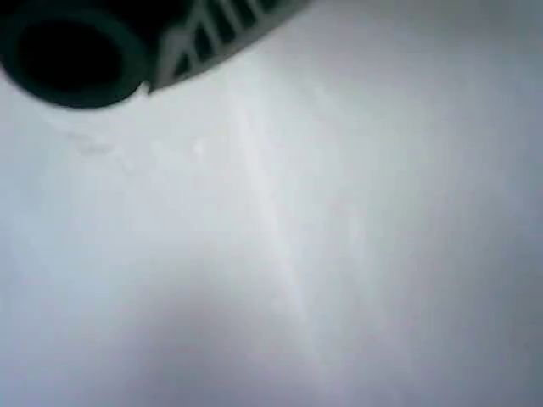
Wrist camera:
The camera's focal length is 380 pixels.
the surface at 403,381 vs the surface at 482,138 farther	surface at 403,381
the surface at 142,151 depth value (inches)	8.0
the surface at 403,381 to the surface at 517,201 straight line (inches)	5.5
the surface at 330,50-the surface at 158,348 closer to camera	surface at 330,50
